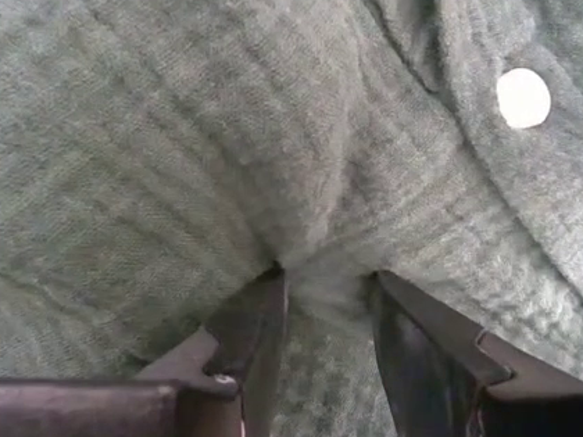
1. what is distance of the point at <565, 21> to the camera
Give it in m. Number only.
0.112
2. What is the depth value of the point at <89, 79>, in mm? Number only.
79
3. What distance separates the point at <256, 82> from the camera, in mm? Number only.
84
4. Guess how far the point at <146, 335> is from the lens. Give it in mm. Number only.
96
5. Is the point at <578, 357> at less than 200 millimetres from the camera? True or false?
true
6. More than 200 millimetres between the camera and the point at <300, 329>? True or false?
false
